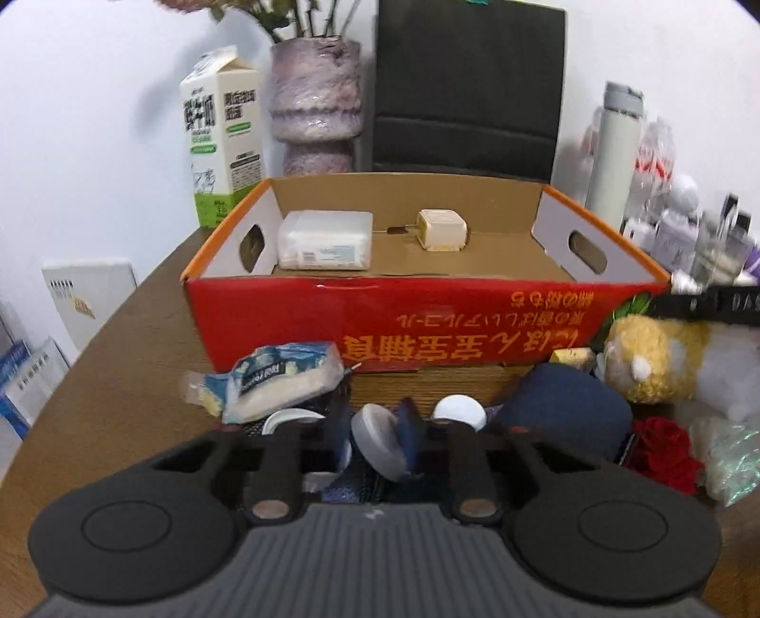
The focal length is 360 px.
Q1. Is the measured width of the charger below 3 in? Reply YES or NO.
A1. YES

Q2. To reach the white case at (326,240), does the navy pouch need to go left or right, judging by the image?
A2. Left

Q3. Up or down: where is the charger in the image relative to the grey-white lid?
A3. Up

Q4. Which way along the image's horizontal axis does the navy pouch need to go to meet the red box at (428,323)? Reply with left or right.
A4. Left

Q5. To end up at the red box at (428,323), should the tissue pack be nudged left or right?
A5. Right

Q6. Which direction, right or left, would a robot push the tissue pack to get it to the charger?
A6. Right

